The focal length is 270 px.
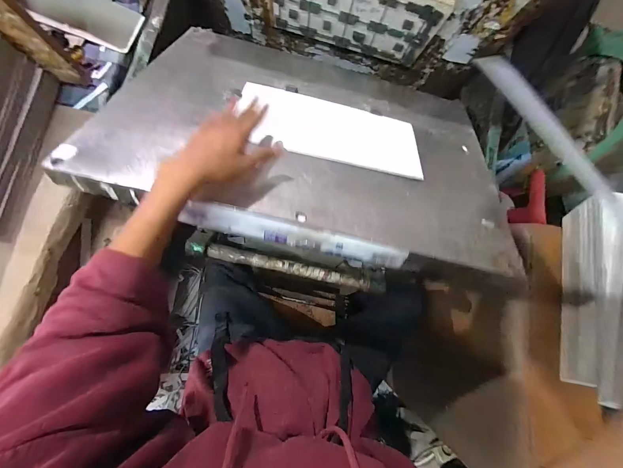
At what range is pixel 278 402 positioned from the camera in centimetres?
39.5

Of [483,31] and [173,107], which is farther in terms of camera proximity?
[483,31]

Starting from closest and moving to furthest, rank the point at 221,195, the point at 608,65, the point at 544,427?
1. the point at 221,195
2. the point at 544,427
3. the point at 608,65

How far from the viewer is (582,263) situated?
55.7cm

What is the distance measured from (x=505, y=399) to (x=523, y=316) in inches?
7.36

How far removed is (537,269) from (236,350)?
658mm

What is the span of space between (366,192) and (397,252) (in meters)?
0.110

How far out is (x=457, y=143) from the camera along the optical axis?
58.5 centimetres

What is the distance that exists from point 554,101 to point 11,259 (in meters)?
1.733

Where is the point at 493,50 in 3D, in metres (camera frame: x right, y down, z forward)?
(0.432, -0.437, 0.640)

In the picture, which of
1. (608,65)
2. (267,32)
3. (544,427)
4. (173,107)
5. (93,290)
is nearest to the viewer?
(93,290)

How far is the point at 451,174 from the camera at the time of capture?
1.687 feet

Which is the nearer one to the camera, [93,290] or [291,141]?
[93,290]

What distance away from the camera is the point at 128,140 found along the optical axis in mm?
411

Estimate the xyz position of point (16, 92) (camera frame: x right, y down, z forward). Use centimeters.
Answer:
(-56.9, -27.2, 52.0)

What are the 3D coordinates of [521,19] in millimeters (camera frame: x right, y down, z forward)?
(443, -451, 568)

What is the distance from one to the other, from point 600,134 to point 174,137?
1.259m

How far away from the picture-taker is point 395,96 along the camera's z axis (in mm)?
668

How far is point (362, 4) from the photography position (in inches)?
23.71

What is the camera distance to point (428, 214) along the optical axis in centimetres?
44.4

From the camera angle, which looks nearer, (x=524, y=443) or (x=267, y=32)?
(x=524, y=443)

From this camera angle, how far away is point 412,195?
459mm

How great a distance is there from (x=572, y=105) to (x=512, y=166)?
0.262 meters
